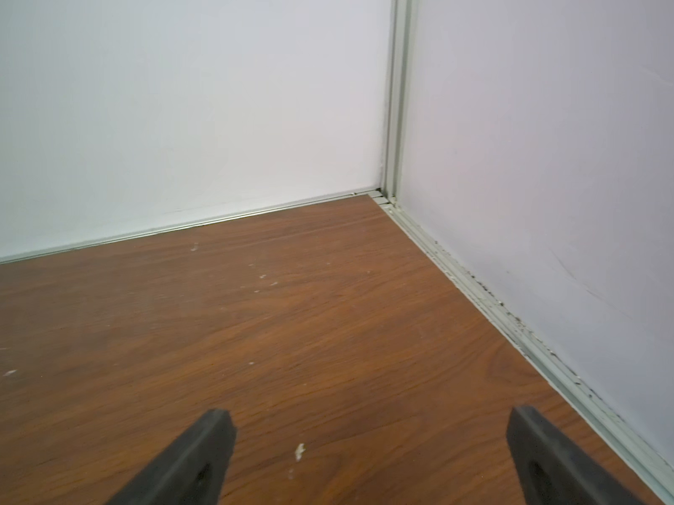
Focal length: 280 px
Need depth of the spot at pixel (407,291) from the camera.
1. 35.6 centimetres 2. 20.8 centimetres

1

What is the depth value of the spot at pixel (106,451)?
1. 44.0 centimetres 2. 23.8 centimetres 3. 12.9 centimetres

2

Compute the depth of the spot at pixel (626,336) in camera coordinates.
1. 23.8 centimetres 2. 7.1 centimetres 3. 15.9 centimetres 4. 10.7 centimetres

1

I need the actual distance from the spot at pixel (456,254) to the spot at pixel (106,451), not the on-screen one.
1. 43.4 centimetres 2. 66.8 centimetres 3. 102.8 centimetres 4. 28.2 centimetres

1

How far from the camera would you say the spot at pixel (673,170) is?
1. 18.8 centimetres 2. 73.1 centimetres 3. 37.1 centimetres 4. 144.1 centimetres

1

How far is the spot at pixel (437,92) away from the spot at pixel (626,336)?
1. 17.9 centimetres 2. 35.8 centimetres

2

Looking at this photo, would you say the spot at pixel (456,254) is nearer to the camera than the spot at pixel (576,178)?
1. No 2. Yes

1

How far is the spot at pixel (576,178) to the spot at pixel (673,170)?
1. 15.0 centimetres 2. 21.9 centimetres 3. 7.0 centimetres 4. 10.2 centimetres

3

